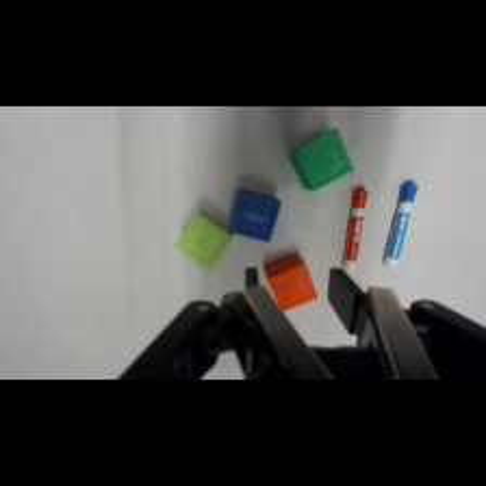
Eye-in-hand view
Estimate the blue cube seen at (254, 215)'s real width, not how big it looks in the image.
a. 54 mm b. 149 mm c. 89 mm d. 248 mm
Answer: a
